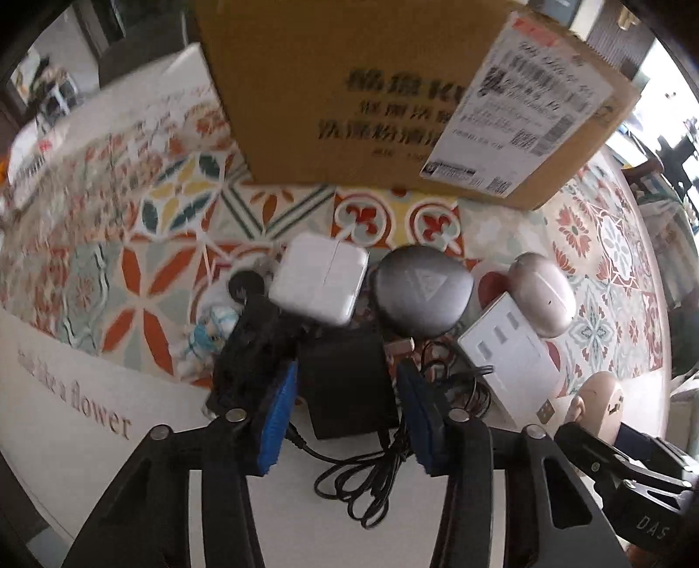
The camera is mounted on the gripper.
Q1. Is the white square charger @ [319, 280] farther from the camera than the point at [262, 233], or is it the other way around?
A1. the point at [262, 233]

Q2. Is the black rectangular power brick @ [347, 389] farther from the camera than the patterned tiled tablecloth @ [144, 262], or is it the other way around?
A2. the patterned tiled tablecloth

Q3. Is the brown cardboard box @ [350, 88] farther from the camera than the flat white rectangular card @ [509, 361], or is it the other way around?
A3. the flat white rectangular card

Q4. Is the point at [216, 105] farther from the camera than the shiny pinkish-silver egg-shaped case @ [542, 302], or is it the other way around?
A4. the point at [216, 105]

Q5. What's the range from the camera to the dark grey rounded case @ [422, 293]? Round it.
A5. That's 0.13 meters.

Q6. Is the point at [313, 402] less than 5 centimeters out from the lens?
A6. nope

